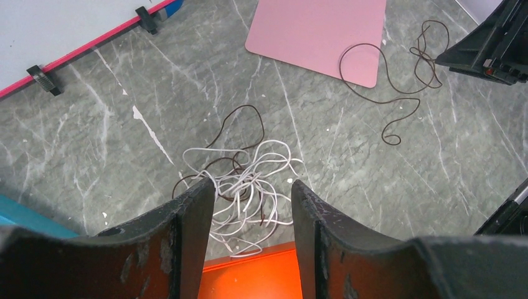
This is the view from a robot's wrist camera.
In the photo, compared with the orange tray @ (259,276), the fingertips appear higher.
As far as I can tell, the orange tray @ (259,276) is 333 mm from the camera.
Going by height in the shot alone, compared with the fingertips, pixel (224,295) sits lower.
